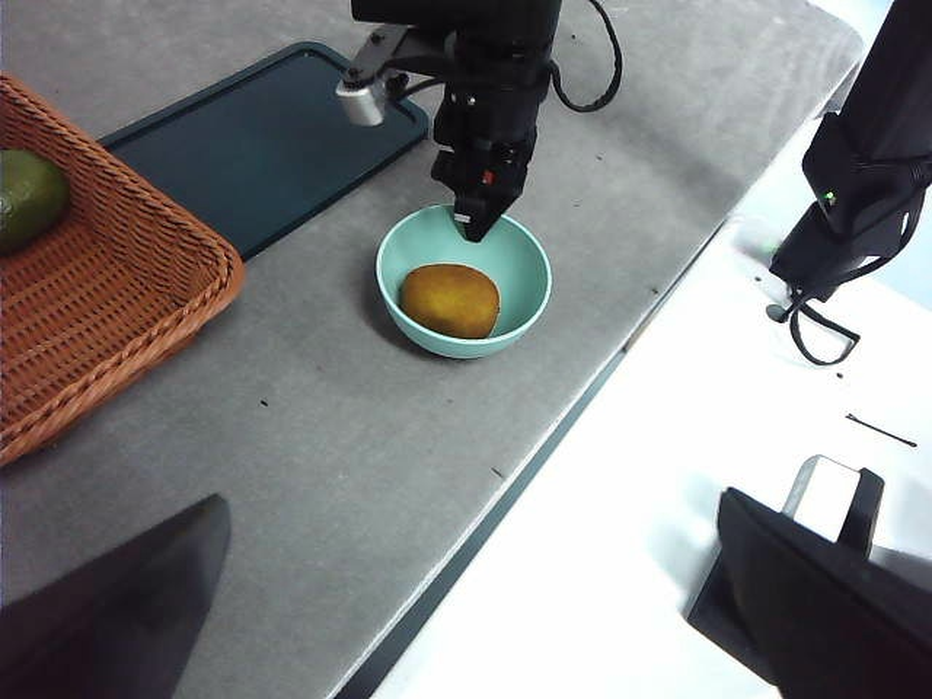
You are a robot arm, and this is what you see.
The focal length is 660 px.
Prompt: Always grabbing the rightmost remaining item in view, which of the black arm mount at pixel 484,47 or the green fruit at pixel 34,185 gets picked second?
Response: The green fruit.

Prompt: If the screen darkens row by row starting at the top, which of the black arm mount or the green fruit at pixel 34,185 goes dark first?
Response: The black arm mount.

Prompt: If a crop box centered on the green fruit at pixel 34,185 were slid until it was centered on the brownish fruit at pixel 452,299, would it slide right or left?
Response: Right.

Prompt: If you index the photo as a matrix with rows counted from the top, does the black arm mount sit in an earlier row than the brownish fruit at pixel 452,299?
Response: Yes.

